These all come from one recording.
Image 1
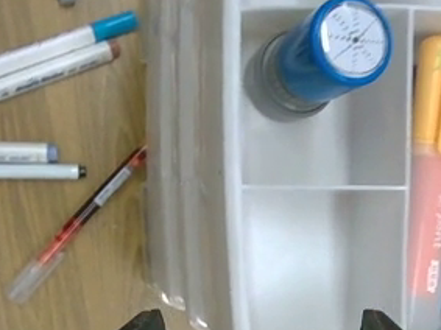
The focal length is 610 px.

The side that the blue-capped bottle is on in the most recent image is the right.
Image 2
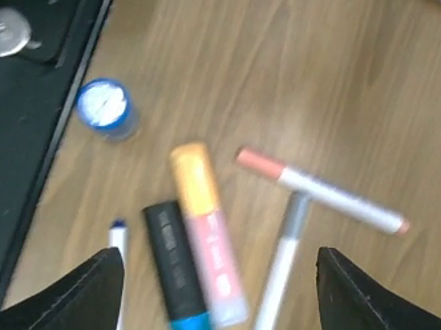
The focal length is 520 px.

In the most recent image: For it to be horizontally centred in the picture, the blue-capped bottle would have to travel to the right.
